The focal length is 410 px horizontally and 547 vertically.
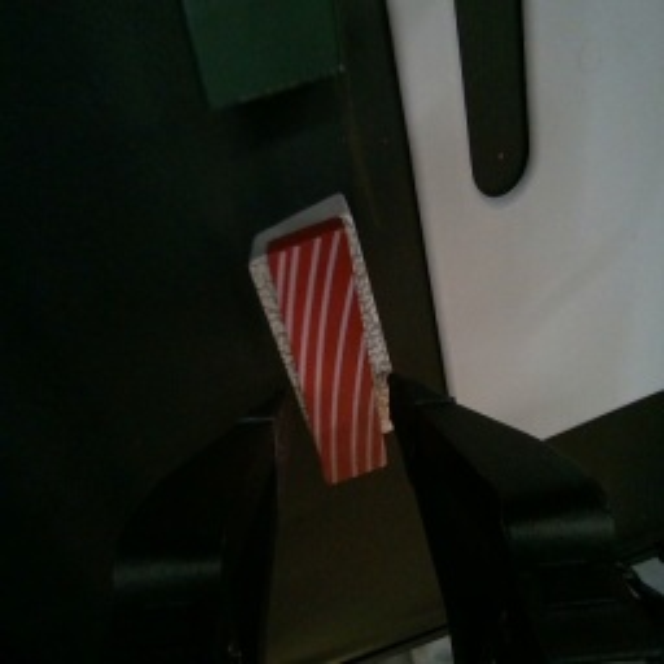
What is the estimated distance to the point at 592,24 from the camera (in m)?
0.15

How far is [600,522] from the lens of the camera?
2.83 inches

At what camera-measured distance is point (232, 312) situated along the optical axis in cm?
17.1

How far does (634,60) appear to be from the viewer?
15.2 cm

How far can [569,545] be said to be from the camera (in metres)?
0.07

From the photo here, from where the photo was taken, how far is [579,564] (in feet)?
0.23

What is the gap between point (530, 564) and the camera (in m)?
0.07

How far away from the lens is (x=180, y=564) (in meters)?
0.07
